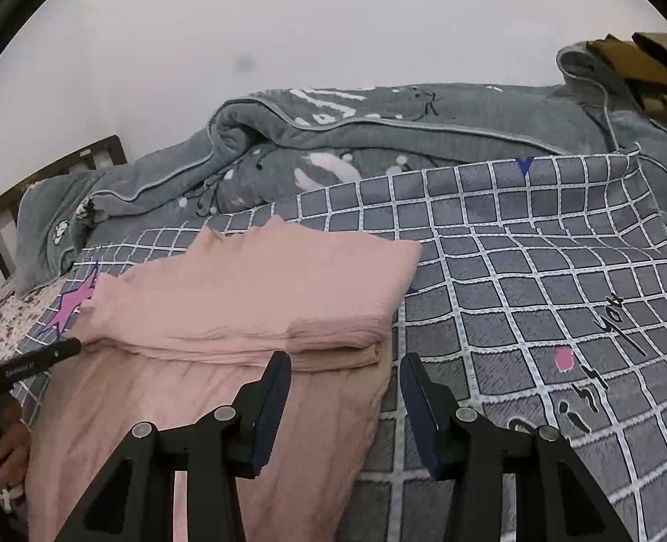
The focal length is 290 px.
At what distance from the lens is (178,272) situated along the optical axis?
32.7 cm

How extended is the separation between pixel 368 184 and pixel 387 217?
0.052 meters

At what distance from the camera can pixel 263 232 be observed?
0.358 metres

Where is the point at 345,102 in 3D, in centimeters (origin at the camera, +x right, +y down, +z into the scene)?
(2.0, -31.0, 46.8)

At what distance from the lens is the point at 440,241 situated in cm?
28.7

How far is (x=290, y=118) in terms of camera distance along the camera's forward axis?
1.368 ft

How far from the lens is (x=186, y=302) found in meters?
0.258

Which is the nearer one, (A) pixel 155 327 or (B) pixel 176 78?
(A) pixel 155 327

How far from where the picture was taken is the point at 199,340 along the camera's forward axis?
203 millimetres

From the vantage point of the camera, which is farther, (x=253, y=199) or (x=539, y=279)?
(x=253, y=199)

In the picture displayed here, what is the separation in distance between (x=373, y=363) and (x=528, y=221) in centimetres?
27.1

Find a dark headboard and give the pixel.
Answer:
(36, 178)

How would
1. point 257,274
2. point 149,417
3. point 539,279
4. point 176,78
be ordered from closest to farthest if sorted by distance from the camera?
point 149,417, point 539,279, point 257,274, point 176,78

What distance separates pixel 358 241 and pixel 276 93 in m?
0.388

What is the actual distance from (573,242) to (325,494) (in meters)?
0.328

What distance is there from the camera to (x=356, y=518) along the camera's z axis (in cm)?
9.3

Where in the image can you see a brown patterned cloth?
(648, 75)

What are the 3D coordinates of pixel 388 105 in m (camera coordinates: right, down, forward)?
(0.088, -0.276, 0.417)

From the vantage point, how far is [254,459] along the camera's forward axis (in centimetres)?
6.3
